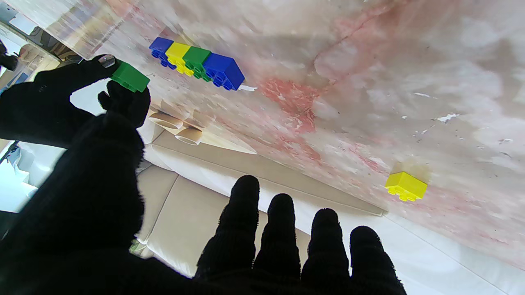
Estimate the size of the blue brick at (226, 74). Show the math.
True size ≈ 4.6 cm
Edges: (210, 54), (237, 89)
Size in pixels = √((237 - 210)² + (89 - 54)²) = 44 px
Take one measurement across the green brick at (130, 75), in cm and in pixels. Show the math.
True size ≈ 2.4 cm
Edges: (123, 86), (135, 69)
Size in pixels = √((135 - 123)² + (86 - 69)²) = 21 px
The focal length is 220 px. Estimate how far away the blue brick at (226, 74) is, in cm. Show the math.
Distance from the camera = focal length × true size / size in pixels = 220 × 4.6 / 44 = 23.0 cm
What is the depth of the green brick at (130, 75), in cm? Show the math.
Distance from the camera = focal length × true size / size in pixels = 220 × 2.4 / 21 = 25.1 cm
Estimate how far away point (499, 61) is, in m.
0.105
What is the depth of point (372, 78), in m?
0.157
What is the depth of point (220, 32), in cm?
19.8
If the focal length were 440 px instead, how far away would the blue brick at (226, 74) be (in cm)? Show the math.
Distance from the camera = focal length × true size / size in pixels = 440 × 4.6 / 44 = 46.0 cm
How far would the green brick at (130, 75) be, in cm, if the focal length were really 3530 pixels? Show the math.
Distance from the camera = focal length × true size / size in pixels = 3530 × 2.4 / 21 = 403.4 cm
